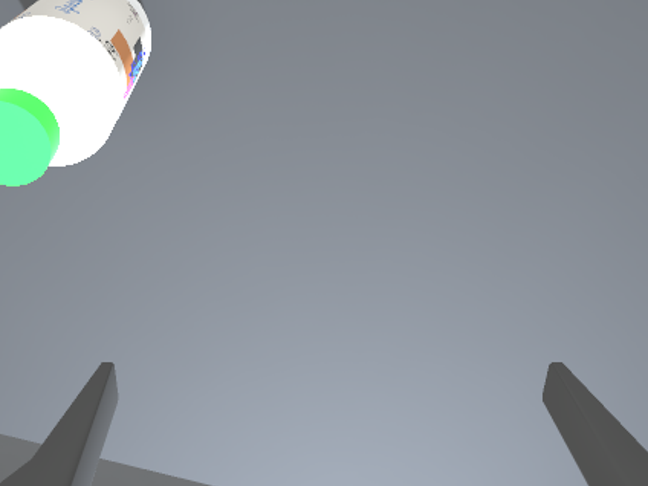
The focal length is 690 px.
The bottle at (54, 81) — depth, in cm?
24.3 cm
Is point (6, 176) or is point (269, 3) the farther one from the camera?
point (269, 3)
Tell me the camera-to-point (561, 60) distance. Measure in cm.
38.5 cm
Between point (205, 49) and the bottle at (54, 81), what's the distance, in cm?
13.5 cm
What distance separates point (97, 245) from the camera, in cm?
41.9 cm
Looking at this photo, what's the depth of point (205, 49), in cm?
36.6 cm
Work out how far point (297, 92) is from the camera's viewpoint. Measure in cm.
38.2 cm
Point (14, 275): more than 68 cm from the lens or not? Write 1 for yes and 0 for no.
0
